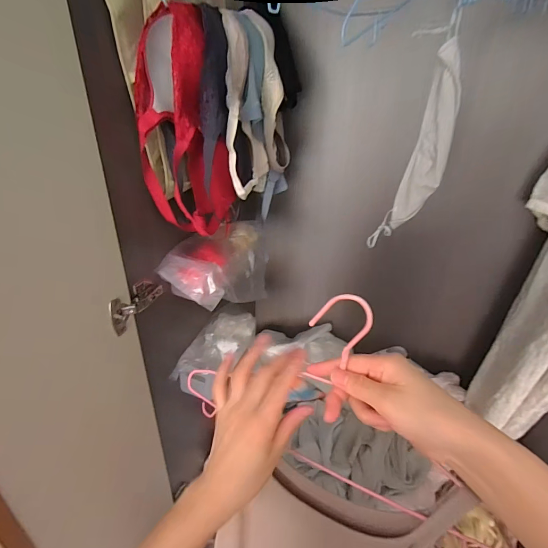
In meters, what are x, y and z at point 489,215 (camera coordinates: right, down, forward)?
(0.563, -0.150, 0.895)

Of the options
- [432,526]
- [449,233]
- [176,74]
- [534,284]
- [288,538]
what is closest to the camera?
[432,526]

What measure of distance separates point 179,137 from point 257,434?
0.40 m

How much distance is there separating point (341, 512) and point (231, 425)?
18.2cm

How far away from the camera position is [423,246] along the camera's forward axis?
99.9 cm

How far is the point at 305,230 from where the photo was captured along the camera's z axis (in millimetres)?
1081

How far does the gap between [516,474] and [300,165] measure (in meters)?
0.89

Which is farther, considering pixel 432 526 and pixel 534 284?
pixel 534 284

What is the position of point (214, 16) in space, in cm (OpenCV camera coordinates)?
(-8.6, -36.7, 50.8)

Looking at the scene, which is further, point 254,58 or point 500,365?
point 500,365

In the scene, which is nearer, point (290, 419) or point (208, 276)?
point (290, 419)

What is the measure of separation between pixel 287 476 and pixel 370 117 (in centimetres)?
83.5

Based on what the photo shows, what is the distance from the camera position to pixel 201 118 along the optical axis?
1.642ft

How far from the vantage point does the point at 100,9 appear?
0.41 m

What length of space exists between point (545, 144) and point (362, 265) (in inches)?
20.36

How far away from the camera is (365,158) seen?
0.94 m

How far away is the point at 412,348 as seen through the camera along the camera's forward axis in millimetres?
1072

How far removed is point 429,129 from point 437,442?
0.40m

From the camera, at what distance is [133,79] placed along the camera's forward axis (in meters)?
0.47

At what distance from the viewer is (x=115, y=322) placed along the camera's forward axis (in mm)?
513

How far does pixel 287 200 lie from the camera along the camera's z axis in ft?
3.43

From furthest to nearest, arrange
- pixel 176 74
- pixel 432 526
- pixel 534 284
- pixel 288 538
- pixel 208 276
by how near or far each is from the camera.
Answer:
pixel 288 538
pixel 534 284
pixel 208 276
pixel 176 74
pixel 432 526

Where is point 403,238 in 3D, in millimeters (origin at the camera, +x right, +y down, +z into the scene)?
(383, -102, 1016)
